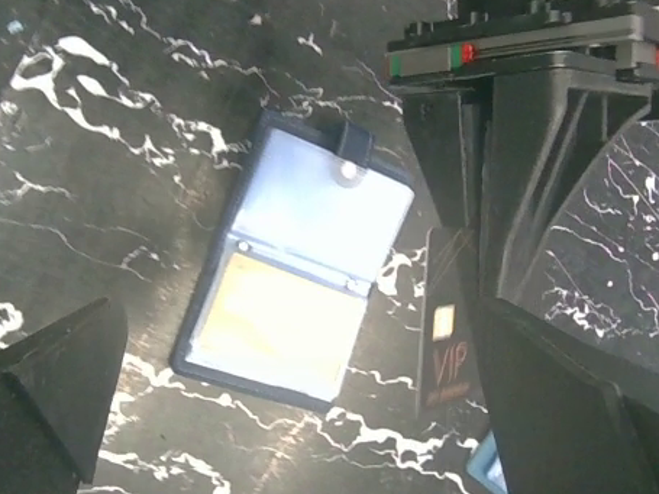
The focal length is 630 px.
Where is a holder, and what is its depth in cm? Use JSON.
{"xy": [293, 275], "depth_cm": 36.2}
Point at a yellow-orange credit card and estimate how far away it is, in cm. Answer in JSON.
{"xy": [278, 319], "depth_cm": 36.0}
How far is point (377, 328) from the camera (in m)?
0.40
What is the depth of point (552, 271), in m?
0.44
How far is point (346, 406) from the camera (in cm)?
39.3
